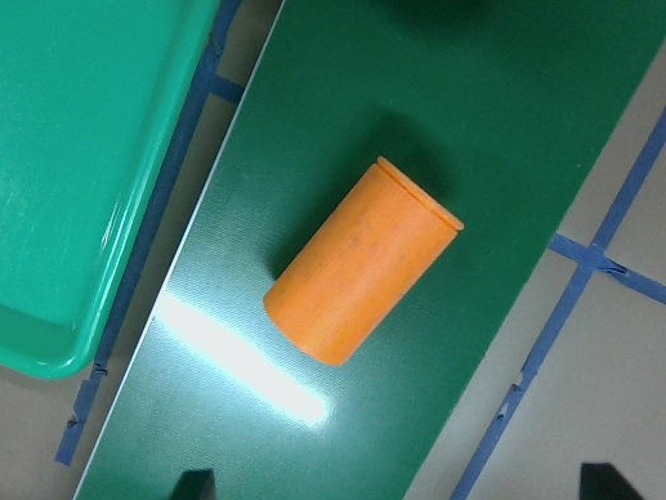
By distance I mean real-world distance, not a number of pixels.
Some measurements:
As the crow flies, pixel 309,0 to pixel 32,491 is 34.0 centimetres.
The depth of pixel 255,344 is 28.0 centimetres.
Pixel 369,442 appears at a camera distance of 29.0 centimetres.
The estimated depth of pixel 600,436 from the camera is 36.7 centimetres.
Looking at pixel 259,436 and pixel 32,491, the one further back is pixel 32,491.
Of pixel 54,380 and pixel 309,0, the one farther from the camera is pixel 54,380.
